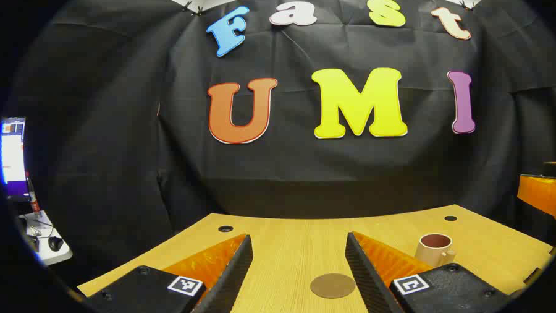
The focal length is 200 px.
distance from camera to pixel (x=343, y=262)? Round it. The camera is 40 cm from pixel (x=343, y=262).
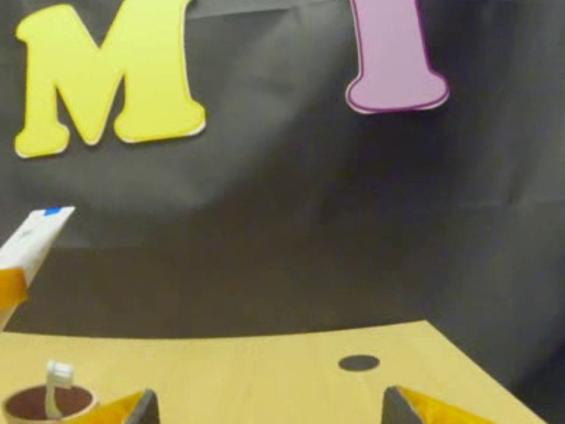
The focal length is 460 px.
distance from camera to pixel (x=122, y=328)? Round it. The camera is 70 cm from pixel (x=122, y=328).
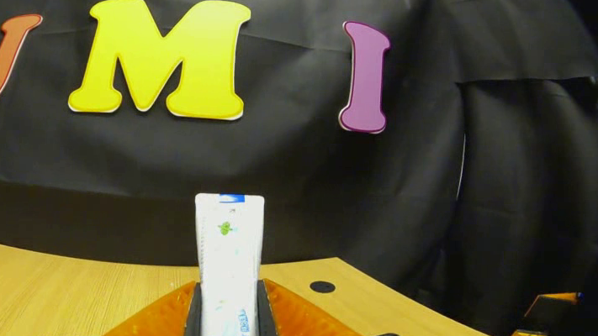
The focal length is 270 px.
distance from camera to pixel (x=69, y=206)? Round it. The camera is 36 cm from pixel (x=69, y=206).
